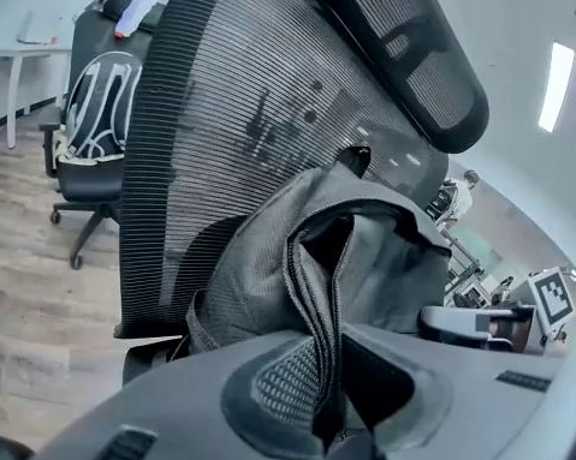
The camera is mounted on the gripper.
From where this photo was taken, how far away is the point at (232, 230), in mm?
206 mm
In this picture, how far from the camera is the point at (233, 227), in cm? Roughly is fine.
21 cm
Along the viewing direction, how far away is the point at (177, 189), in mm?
165 mm
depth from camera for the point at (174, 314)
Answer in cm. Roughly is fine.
22 cm
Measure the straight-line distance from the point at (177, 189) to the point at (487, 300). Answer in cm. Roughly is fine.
356 cm
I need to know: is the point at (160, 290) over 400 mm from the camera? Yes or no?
no
